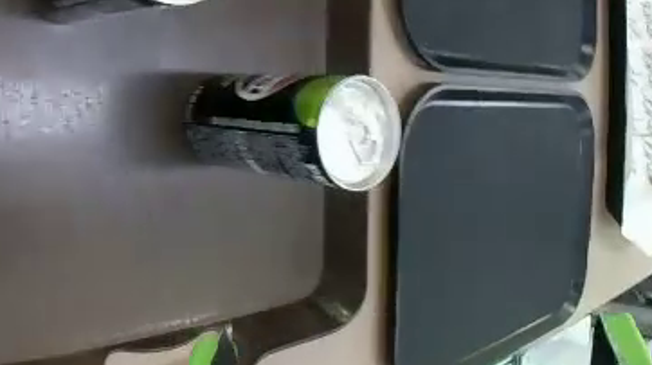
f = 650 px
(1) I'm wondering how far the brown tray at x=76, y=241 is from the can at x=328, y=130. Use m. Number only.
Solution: 0.15
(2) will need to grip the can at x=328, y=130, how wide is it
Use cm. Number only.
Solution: 5
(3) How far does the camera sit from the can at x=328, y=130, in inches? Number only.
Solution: 11
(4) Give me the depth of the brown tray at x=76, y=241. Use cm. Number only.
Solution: 31
